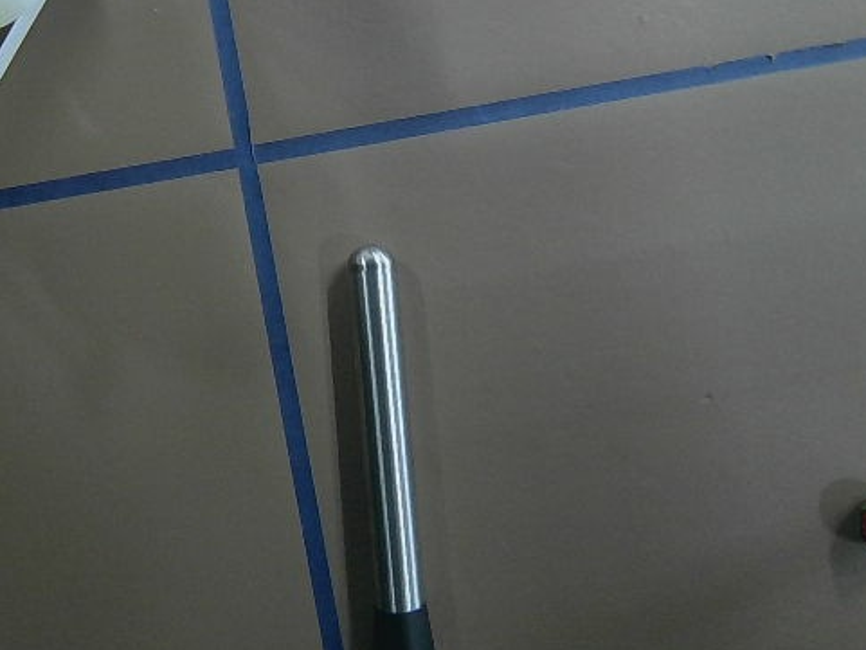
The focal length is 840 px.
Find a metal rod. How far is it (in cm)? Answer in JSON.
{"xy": [389, 451], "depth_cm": 40.1}
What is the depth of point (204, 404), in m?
0.42
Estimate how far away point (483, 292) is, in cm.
41.6
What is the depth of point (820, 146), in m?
0.41
